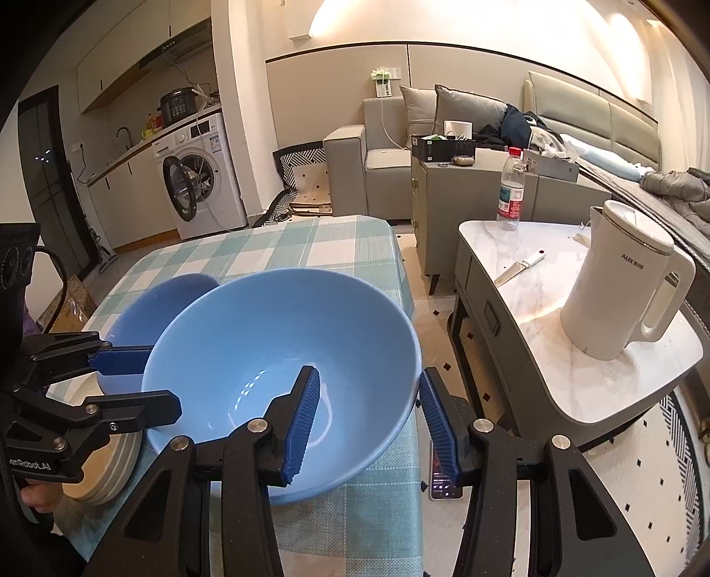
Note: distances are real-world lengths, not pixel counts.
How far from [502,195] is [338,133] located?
1064 millimetres

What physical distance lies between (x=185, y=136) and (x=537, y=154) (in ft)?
6.167

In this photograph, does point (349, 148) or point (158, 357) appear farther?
point (349, 148)

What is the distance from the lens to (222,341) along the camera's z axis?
187 millimetres

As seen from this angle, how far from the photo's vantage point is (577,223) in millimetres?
707

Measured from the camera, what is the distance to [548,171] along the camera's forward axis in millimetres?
632

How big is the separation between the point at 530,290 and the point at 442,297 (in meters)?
0.540

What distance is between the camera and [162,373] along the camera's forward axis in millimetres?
132

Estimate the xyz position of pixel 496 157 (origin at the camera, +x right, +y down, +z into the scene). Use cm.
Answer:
(47.3, -55.0, 81.1)

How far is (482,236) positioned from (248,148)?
1.480 m

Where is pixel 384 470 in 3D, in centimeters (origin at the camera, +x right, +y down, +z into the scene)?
(1.4, 13.1, 19.0)

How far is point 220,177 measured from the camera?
141.5 centimetres

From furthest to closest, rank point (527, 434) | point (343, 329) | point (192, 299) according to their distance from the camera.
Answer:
point (527, 434), point (192, 299), point (343, 329)

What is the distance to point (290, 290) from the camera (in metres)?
0.205

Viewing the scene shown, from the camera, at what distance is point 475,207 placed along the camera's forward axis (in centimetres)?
72.9

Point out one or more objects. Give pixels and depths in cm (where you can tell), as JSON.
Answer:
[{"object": "phone", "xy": [441, 484], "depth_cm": 51.6}, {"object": "white kettle", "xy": [621, 289]}, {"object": "bottle", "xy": [511, 191], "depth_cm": 57.9}, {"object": "knife", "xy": [519, 266], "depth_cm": 51.4}, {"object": "side table", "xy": [532, 284], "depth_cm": 47.6}, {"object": "light blue bowl", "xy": [284, 355], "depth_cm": 20.8}]

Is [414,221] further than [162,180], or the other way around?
[162,180]

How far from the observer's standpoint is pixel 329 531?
15.2 centimetres
